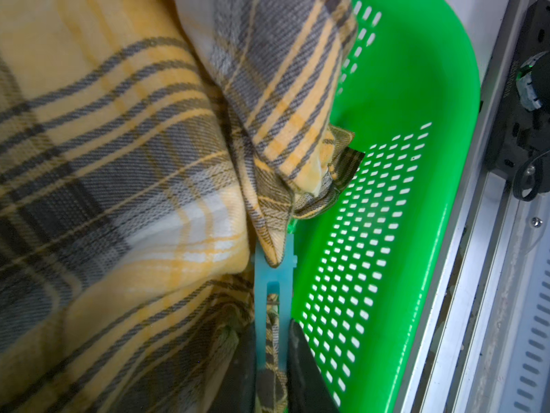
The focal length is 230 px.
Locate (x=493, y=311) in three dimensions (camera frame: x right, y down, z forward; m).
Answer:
(0.210, 0.095, 0.226)

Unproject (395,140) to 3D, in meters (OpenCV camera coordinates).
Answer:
(0.089, -0.046, 0.170)

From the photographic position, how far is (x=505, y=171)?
23.4 cm

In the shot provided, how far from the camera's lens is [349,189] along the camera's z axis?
0.198 m

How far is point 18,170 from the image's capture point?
0.197 ft

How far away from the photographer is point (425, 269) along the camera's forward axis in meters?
0.118

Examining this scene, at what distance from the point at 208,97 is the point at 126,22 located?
0.028 m

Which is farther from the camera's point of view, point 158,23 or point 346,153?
point 346,153

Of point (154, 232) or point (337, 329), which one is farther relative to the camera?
point (337, 329)

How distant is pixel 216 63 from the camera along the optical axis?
66 mm

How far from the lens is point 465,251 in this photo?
231 millimetres

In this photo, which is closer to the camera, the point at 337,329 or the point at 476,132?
the point at 337,329

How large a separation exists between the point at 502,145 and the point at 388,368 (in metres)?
0.249

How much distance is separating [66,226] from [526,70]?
1.263ft

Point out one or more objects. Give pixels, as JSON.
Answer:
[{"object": "light blue clothespin", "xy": [270, 278]}]

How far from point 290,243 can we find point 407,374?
0.712 ft

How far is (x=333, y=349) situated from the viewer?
0.479 ft

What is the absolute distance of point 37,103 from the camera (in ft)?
0.195
